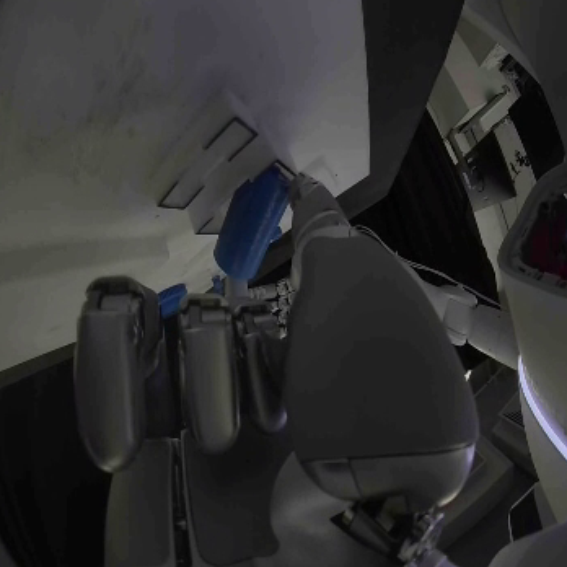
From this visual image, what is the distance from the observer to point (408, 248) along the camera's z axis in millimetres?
1190

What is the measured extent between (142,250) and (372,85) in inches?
7.23

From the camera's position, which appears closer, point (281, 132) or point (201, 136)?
point (201, 136)

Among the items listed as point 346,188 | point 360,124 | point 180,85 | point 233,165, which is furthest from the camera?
point 346,188

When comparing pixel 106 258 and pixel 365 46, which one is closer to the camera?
pixel 365 46

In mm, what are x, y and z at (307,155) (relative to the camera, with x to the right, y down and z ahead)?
(19, -82, 164)

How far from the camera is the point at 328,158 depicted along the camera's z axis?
0.622 ft

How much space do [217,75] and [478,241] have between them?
151.3 cm

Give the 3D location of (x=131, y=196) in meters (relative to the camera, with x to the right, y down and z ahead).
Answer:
(-0.081, -0.036, 0.096)

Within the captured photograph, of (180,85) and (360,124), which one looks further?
(360,124)

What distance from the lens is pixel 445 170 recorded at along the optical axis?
1020 millimetres

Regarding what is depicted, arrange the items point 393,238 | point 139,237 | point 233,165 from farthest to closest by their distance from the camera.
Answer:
point 393,238 → point 139,237 → point 233,165

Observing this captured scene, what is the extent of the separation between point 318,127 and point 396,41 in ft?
0.228

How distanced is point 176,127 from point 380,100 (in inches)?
5.83

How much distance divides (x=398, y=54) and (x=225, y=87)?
110 millimetres

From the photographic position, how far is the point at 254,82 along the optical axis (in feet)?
0.260

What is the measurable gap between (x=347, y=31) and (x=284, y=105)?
0.044 m

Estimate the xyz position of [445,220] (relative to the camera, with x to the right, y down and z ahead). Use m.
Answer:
(0.963, -0.294, 1.068)

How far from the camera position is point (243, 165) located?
0.107 meters

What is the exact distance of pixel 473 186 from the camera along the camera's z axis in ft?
3.280

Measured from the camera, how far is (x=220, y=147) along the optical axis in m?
0.089

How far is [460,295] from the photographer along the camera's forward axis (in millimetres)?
464

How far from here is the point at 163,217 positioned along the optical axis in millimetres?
133
